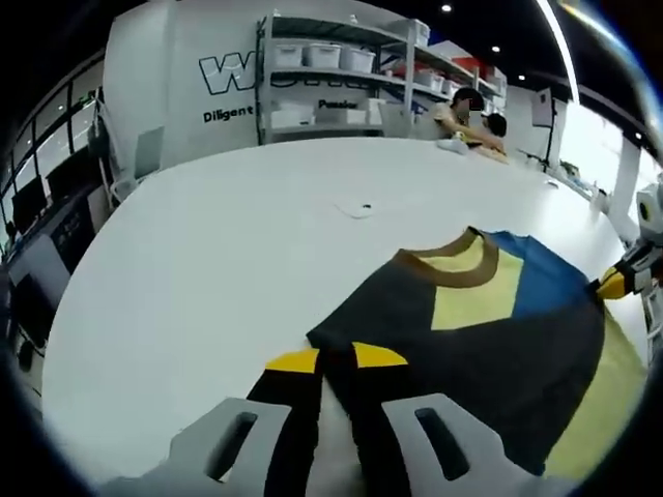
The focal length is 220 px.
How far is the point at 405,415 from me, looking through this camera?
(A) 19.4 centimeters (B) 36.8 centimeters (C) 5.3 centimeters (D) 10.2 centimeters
(C) 5.3 centimeters

